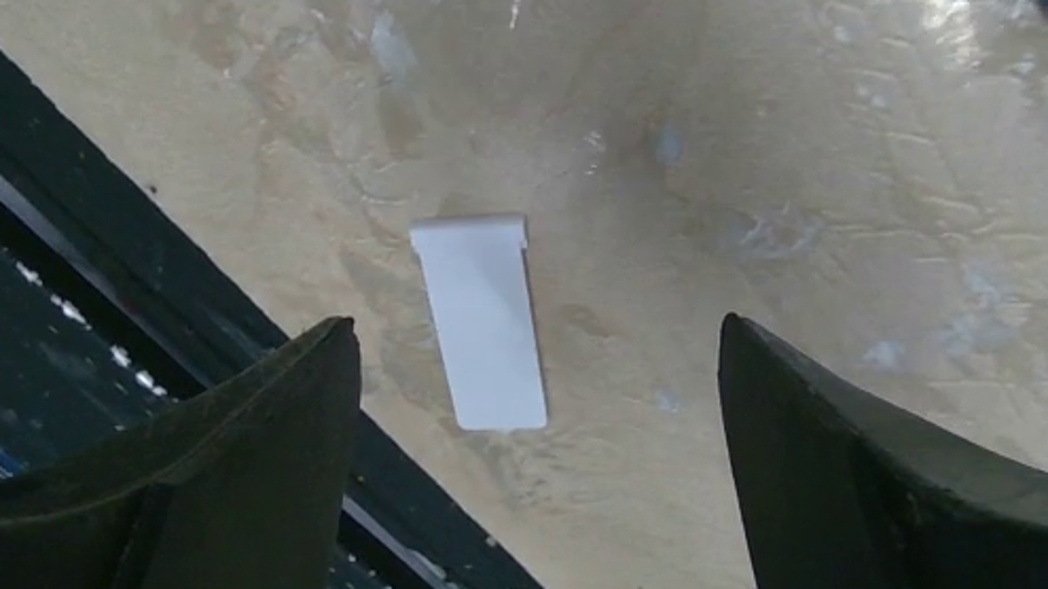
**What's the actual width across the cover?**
1.0 inches

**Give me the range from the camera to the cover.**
8.0 inches

